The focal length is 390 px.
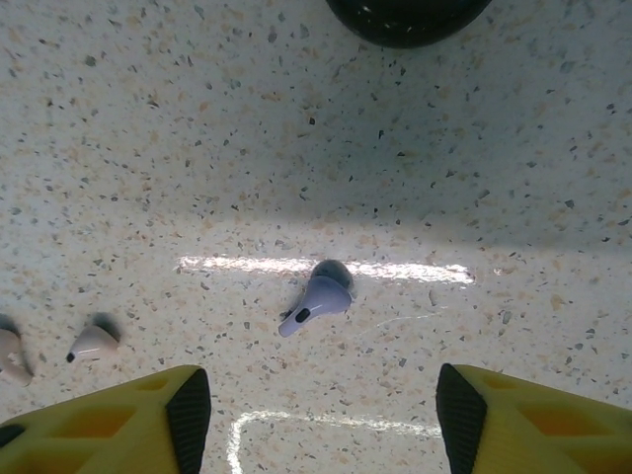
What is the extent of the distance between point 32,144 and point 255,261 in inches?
3.65

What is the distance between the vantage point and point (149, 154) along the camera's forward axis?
13.5cm

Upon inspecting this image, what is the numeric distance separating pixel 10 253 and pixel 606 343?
9.18 inches

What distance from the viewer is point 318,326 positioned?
0.149m

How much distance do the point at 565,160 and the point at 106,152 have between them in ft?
0.497

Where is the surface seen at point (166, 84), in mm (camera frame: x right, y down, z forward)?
(-49, -51, 125)

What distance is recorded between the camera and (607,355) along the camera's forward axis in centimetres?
13.4

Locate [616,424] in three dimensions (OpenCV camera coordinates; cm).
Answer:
(4.8, 2.9, 6.2)

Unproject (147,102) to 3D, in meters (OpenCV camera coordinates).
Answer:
(-0.057, -0.046, 0.128)

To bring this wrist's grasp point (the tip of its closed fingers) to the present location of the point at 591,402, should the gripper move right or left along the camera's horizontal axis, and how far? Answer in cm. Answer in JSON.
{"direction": "right", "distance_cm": 4.8}

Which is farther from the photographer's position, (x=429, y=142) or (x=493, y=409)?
(x=429, y=142)

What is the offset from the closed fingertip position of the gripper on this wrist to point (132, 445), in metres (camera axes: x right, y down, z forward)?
(-0.030, -0.003, -0.035)

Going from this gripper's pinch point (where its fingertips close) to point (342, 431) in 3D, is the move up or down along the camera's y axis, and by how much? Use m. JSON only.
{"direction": "down", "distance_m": 0.047}

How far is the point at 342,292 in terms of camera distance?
134 millimetres

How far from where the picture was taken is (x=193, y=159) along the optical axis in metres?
0.133

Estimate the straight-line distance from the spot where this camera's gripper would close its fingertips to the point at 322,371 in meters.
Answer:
0.066

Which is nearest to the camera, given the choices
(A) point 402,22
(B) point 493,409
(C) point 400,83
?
(B) point 493,409

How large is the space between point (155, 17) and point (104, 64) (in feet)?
0.080

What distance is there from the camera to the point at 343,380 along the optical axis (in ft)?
0.513

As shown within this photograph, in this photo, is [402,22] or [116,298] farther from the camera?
[116,298]

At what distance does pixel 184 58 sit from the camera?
0.122 m

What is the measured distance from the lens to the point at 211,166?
13.3 centimetres

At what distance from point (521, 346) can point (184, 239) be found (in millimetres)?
130

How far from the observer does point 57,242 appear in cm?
15.5

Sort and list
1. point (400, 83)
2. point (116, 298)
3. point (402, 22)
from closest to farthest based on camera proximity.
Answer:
point (402, 22), point (400, 83), point (116, 298)

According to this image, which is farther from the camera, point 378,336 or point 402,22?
point 378,336
